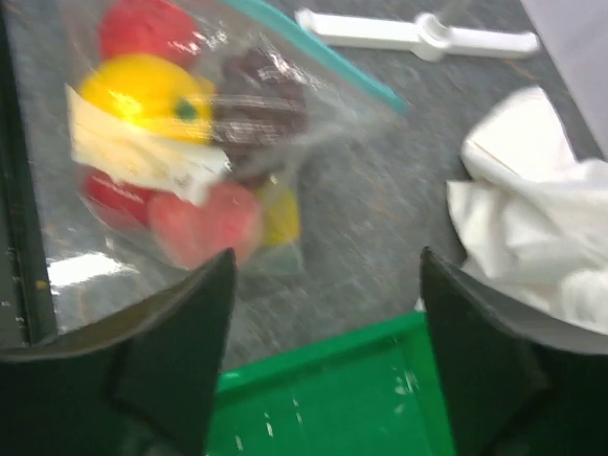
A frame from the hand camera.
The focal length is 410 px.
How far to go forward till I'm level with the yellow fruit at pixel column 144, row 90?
I'd say 12.2 cm.
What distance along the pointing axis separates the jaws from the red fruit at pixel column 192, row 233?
Something like 7.8 cm.
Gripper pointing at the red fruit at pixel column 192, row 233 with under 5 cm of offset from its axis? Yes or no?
No.
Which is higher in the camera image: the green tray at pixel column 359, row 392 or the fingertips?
In the camera image, the fingertips appear higher than the green tray at pixel column 359, row 392.
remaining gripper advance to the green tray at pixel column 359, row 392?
About 2.7 cm.
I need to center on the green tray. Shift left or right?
Going by the photo, right.
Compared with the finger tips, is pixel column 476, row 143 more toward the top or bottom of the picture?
Pixel column 476, row 143 is closer to the top edge than the finger tips.
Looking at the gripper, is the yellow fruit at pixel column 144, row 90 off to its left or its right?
Should be left.
